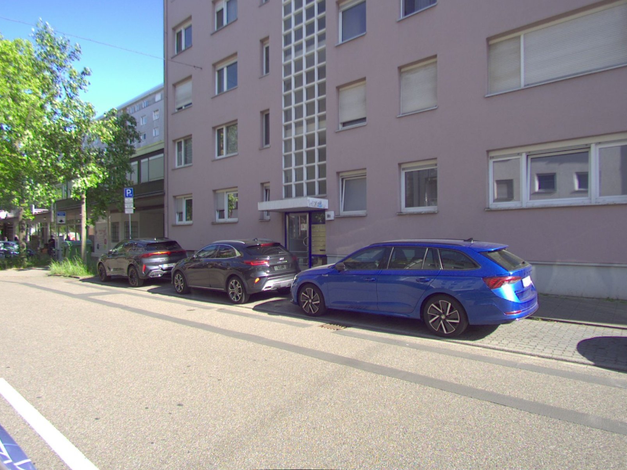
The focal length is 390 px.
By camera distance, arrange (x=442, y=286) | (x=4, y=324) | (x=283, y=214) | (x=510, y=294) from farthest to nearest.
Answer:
(x=283, y=214)
(x=4, y=324)
(x=442, y=286)
(x=510, y=294)

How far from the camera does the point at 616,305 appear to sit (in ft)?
25.7

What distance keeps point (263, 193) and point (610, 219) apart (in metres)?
10.8

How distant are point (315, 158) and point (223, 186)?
4.11m

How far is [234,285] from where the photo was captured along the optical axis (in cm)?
938

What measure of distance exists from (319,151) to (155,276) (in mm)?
6803

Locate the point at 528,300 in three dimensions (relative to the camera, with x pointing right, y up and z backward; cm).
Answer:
(306, -91, -568)

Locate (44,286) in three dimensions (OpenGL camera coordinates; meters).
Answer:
(-9.69, -1.80, -13.77)

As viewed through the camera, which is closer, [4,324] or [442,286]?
[442,286]

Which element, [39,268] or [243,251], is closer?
[243,251]

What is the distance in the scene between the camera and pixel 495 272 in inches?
225

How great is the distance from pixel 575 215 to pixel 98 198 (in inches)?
773

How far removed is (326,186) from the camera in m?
13.5

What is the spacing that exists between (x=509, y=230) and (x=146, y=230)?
25296 millimetres

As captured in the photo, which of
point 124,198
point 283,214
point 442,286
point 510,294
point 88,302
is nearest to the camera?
point 510,294

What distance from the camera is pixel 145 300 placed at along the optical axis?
1013cm

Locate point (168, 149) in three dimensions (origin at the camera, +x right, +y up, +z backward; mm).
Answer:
(-7394, 4215, -19632)

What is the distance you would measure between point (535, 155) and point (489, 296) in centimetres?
548

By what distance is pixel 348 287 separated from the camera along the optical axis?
7114 millimetres

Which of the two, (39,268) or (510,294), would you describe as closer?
(510,294)

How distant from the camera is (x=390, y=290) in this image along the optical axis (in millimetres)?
6642

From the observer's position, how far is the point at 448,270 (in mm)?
6086

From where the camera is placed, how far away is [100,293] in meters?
11.6
